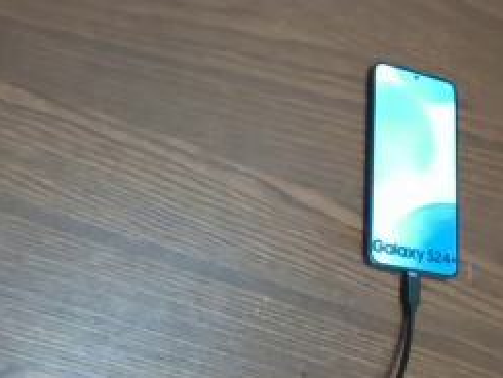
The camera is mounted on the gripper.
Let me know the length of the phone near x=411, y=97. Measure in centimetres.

15.4

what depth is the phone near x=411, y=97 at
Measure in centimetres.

49.9

